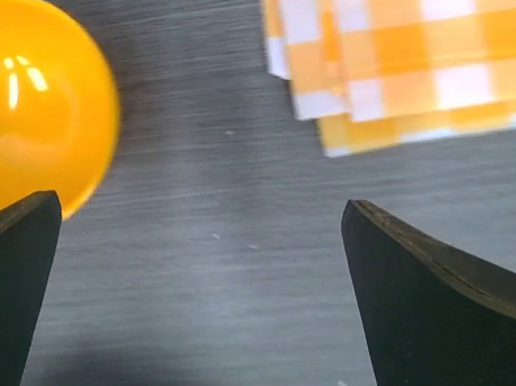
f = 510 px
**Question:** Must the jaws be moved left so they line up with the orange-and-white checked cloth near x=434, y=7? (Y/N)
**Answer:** N

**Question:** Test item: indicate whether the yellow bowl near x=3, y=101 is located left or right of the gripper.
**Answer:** left

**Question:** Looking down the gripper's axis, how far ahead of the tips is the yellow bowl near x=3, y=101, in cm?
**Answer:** 10.6

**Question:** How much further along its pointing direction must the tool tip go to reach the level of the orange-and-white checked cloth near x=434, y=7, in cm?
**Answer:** 13.3

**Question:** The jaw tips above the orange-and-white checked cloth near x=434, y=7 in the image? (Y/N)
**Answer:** N

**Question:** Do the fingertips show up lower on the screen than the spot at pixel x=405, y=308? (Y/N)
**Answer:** N

